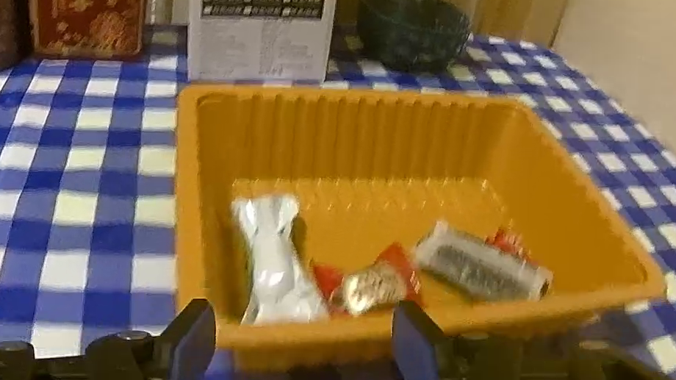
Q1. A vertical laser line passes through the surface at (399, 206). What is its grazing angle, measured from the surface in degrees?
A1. About 88°.

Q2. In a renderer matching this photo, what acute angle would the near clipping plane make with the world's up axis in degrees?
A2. About 38°.

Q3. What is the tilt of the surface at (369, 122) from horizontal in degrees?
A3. About 74°.

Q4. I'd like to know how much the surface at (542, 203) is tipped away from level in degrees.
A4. About 77°.

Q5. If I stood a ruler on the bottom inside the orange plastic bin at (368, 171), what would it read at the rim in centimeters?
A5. About 6 centimetres.

